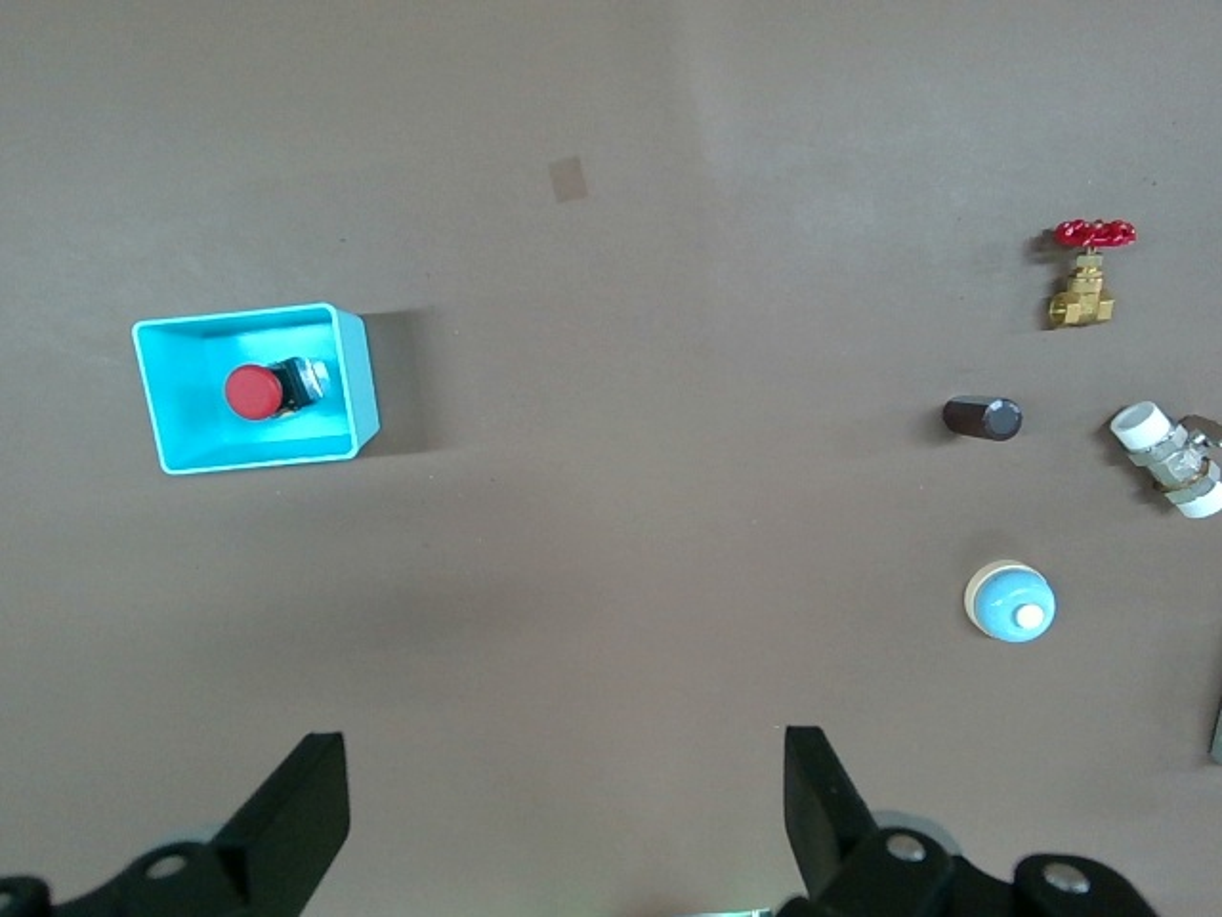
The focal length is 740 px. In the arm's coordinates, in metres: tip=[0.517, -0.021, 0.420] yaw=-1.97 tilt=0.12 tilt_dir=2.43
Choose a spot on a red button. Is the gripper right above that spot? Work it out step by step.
Red button: at (252, 386)
Spot straight below the gripper: (623, 436)
Gap right in the picture: about -0.251 m
Gap up in the picture: about 0.052 m
Picture right, in the arm's axes = (cos(yaw), sin(yaw)) = (cos(-1.97), sin(-1.97)) = (-0.389, -0.921)
Picture up, in the arm's axes = (-sin(yaw), cos(yaw)) = (0.921, -0.389)
Move = gap right * picture right + gap up * picture up = -0.251 * (-0.389, -0.921) + 0.052 * (0.921, -0.389) = (0.146, 0.211) m
Target = tip + move = (0.517, -0.021) + (0.146, 0.211) = (0.663, 0.190) m
Distance to move = sqrt(0.146^2 + 0.211^2) = 0.257 m
Lined up (within 0.02 m)? 0.257 >= 0.02, so no
